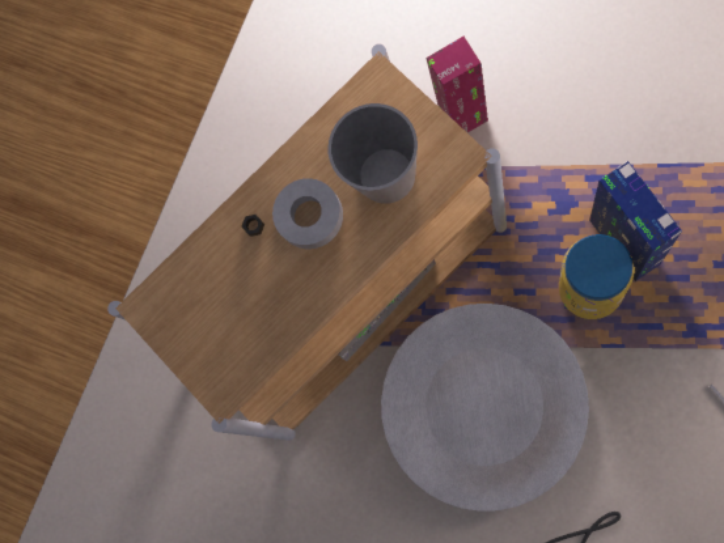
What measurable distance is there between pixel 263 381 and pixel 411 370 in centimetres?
30.2

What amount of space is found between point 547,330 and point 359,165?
1.193ft

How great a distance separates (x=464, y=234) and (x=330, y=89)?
27.8 centimetres

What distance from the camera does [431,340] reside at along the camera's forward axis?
123.5cm

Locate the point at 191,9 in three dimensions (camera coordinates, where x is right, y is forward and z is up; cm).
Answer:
(-37.8, 220.8, 58.1)

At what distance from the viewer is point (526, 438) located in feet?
3.947

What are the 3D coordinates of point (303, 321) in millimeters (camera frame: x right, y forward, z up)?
(-58, 979, -49)

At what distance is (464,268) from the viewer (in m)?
1.261

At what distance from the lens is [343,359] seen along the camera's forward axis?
4.011ft

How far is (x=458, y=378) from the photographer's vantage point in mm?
1231

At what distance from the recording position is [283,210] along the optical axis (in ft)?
3.232

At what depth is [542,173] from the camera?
1.268 meters

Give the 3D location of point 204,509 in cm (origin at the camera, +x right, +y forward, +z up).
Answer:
(-20.0, 125.8, -30.4)

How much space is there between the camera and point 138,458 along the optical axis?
4.217ft

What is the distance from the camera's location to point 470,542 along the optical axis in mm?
1196

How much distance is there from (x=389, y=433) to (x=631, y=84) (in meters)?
0.545

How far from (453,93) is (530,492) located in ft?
1.579
